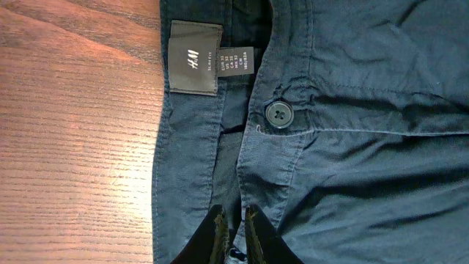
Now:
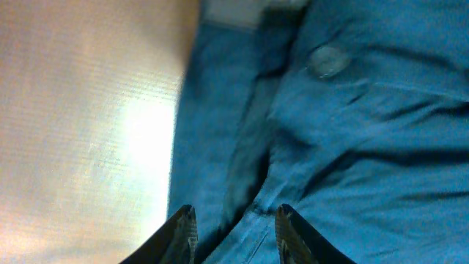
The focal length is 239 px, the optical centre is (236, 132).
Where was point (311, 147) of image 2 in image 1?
[280, 188]
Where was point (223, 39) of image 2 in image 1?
[188, 105]
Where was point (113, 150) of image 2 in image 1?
[97, 212]
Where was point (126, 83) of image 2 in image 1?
[105, 151]
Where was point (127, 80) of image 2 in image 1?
[106, 148]
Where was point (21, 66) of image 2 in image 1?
[10, 147]
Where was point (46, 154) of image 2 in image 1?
[34, 222]
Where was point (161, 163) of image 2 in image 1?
[143, 218]
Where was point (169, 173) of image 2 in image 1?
[152, 227]
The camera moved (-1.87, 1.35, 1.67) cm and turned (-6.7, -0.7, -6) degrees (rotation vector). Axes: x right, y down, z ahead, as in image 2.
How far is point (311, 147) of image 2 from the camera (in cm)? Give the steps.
Match in image 1: (280, 188)
Lens distortion: small
With the camera's turn undone = (280, 188) rotated by (6.7, 0.7, 6) degrees = (278, 164)
Parallax in x = 278 − 311 = -33 px
Pixels from centre = 278 − 236 = 42 px
Depth = (focal length × move right − pixels from centre × move ahead) ÷ parallax = (239 × (-1.87) − 42 × 1.67) ÷ (-33) = (-446.93 − 70.14) ÷ (-33) = -517.07 ÷ (-33) = 15.7 cm
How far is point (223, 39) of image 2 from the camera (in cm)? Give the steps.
Match in image 1: (188, 105)
Lens distortion: small
With the camera's turn undone = (188, 105) rotated by (6.7, 0.7, 6) degrees = (195, 71)
Parallax in y = 71 − 39 = 32 px
Pixels from centre = 71 − 132 = -61 px
Depth = (focal length × move down − pixels from centre × move ahead) ÷ parallax = (239 × 1.35 − (-61) × 1.67) ÷ 32 = (322.65 − (-101.87)) ÷ 32 = 424.52 ÷ 32 = 13.3 cm
